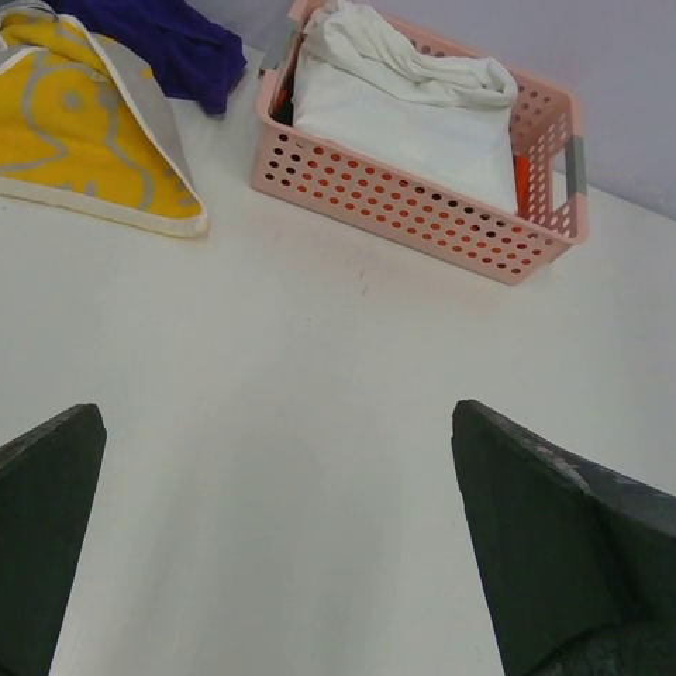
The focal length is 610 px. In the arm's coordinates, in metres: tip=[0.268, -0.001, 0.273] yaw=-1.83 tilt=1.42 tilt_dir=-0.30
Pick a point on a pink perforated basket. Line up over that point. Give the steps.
Pink perforated basket: pixel (382, 197)
Spot straight below the gripper: (173, 585)
Offset right in the image ≈ 0.145 m
Offset up in the image ≈ 0.303 m
Image right, in the arm's axes = (cos(yaw), sin(yaw)) = (cos(-1.83), sin(-1.83)) = (-0.256, -0.967)
Image up, in the arm's axes = (-sin(yaw), cos(yaw)) = (0.967, -0.256)
Move = offset right × image right + offset up × image up = 0.145 × (-0.256, -0.967) + 0.303 × (0.967, -0.256) = (0.256, -0.218) m
Goal = tip + move = (0.268, -0.001) + (0.256, -0.218) = (0.524, -0.219) m
Distance to move = √(0.256² + (-0.218)²) = 0.336 m
Already lined up (within 0.02 m)? 0.336 ≥ 0.02, so no
